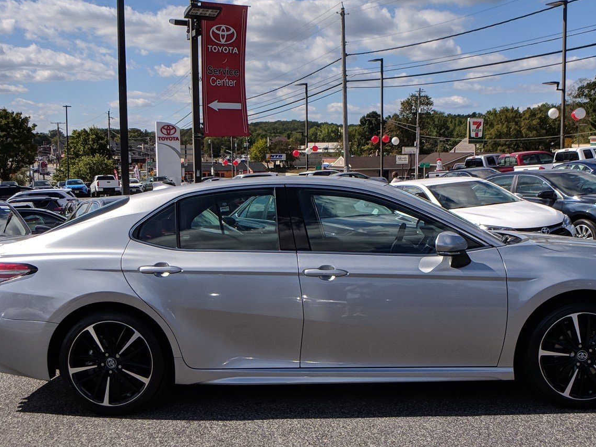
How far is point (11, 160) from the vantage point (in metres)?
68.3

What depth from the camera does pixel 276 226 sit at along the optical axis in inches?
171

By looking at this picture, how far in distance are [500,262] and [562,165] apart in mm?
16564

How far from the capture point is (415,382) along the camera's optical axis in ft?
13.7

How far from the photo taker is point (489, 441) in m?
3.70

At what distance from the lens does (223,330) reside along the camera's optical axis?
4.20 metres

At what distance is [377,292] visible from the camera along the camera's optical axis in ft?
13.4

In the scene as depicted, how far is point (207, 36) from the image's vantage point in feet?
52.8

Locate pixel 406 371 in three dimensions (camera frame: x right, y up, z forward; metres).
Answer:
(0.69, -0.94, 4.14)

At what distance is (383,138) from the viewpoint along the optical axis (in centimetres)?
4465

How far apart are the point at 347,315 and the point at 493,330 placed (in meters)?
0.93

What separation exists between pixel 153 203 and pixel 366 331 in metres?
1.67

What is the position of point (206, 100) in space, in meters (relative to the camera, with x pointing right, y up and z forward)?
(-2.18, 2.96, 16.24)

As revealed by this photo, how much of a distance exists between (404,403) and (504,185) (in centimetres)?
1056

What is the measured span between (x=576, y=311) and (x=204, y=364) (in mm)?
2384

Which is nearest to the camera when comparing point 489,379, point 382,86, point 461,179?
point 489,379

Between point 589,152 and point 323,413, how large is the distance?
87.3 ft

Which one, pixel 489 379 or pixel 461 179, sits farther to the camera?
pixel 461 179

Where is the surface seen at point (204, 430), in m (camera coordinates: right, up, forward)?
(-0.58, -1.28, 4.08)

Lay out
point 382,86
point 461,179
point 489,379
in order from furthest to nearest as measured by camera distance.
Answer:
point 382,86 > point 461,179 > point 489,379

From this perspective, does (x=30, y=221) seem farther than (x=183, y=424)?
Yes

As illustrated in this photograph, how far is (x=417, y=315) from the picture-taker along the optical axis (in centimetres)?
408

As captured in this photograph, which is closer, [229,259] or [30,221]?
[229,259]
